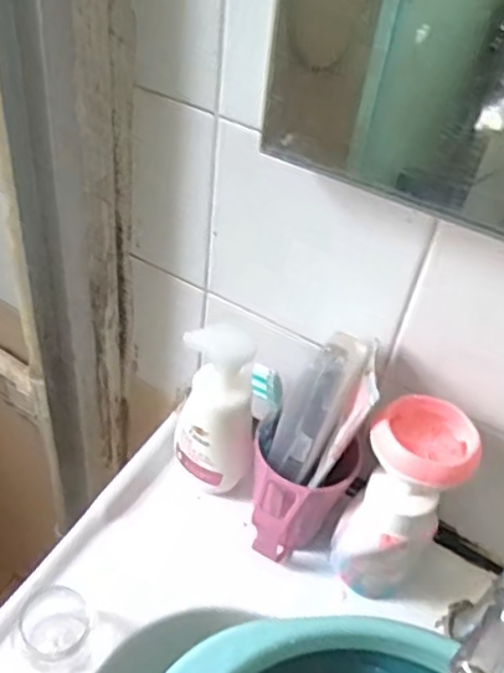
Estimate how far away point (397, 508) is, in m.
0.466
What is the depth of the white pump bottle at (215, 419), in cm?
54.3
